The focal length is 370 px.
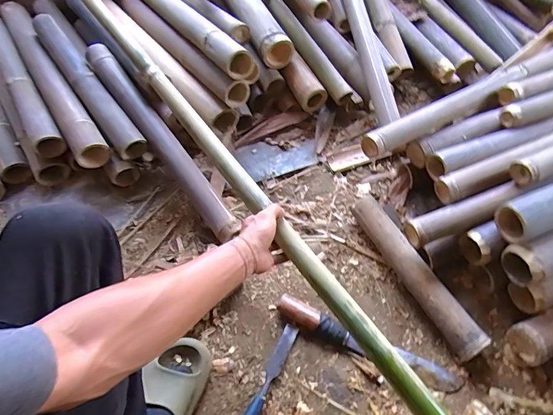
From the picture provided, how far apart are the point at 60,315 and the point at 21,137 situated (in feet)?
2.172

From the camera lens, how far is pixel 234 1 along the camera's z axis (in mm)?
1006

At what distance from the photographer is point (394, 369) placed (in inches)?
21.30

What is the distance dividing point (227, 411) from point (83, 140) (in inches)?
22.72

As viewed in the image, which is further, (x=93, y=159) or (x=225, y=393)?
(x=93, y=159)

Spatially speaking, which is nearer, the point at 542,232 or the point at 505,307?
the point at 542,232

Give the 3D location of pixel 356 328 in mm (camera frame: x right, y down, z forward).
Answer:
(121, 178, 560)

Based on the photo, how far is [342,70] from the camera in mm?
984

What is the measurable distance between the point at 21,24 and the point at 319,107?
77.9 cm

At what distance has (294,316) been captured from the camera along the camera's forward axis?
0.706 meters

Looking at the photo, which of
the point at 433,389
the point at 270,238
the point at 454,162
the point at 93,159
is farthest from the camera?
the point at 93,159

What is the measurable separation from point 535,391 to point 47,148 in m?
1.039

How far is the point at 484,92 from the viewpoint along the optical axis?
0.850 metres

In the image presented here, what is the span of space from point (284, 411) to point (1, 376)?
1.548 ft

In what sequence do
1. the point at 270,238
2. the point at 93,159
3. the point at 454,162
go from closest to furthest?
the point at 270,238, the point at 454,162, the point at 93,159

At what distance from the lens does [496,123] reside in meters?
0.806

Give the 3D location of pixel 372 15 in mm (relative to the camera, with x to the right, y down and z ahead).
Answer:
(283, -564, 1043)

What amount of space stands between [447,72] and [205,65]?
2.081 ft

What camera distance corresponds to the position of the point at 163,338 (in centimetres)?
40.8

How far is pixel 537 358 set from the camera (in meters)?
0.611

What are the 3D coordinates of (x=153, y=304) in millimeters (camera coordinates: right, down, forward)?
(-121, 96, 399)

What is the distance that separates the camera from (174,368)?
667 millimetres

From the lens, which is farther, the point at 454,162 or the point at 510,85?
the point at 510,85
